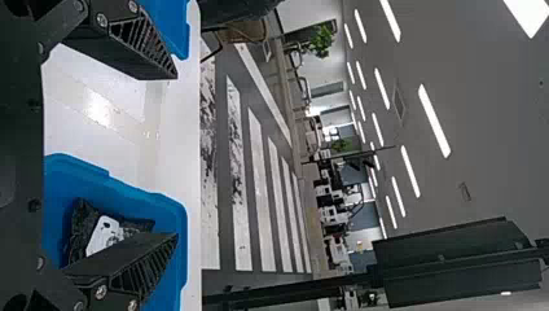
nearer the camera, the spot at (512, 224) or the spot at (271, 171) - the spot at (512, 224)
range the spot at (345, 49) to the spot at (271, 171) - 16 ft
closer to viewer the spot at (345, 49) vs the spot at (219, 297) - the spot at (219, 297)
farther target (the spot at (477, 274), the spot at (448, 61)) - the spot at (448, 61)
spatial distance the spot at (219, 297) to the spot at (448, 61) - 12 ft
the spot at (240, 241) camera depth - 9 ft
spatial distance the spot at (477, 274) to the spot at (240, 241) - 6 ft
